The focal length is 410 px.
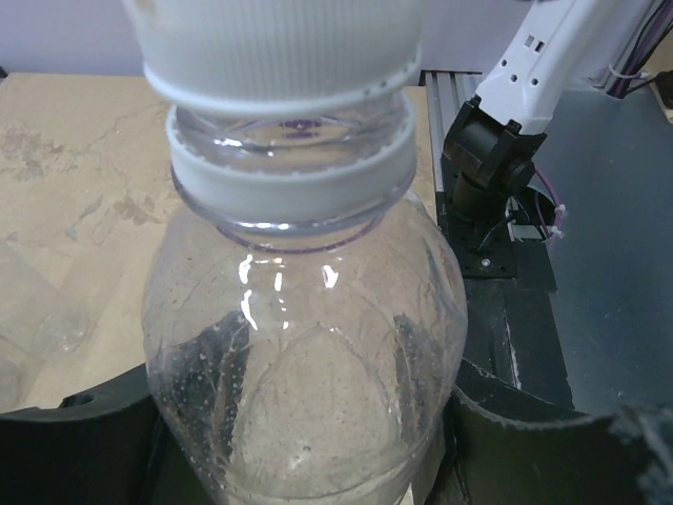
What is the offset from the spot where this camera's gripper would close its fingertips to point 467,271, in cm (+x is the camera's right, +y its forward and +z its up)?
(14.7, 30.9, 0.6)

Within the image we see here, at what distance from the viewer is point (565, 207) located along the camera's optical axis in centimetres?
50.1

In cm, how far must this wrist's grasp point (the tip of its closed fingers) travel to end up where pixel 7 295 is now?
32.8

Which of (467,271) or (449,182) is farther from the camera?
(449,182)

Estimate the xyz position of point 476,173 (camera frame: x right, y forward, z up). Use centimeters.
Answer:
(13.2, 40.4, 8.2)

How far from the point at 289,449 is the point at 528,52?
380mm

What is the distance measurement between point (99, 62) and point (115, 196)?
324 mm

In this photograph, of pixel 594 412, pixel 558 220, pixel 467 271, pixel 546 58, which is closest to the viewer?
pixel 546 58

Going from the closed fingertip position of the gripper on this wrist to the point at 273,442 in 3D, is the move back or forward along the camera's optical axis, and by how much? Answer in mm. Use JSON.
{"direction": "back", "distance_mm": 83}

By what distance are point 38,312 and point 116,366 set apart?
8.8 centimetres

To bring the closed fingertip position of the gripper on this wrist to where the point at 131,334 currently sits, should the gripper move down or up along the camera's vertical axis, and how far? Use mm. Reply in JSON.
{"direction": "down", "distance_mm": 57}

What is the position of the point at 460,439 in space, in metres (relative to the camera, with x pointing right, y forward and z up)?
(0.020, 0.071, -0.032)

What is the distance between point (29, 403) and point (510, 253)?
1.704 feet

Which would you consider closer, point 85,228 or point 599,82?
point 85,228

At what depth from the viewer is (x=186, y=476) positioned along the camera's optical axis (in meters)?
0.090

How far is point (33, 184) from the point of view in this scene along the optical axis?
0.545m

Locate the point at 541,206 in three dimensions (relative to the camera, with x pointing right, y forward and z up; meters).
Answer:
(0.246, 0.507, 0.061)

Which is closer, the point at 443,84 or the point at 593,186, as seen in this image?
the point at 593,186

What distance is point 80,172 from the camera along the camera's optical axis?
557 millimetres

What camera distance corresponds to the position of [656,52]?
1.950 feet

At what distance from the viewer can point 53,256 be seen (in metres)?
0.480

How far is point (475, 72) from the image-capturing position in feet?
2.196

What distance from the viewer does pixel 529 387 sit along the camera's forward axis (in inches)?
15.26

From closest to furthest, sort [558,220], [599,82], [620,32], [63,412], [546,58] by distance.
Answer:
[63,412], [546,58], [558,220], [620,32], [599,82]

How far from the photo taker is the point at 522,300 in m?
0.439

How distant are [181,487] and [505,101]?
15.02 inches

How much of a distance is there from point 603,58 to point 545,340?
0.477m
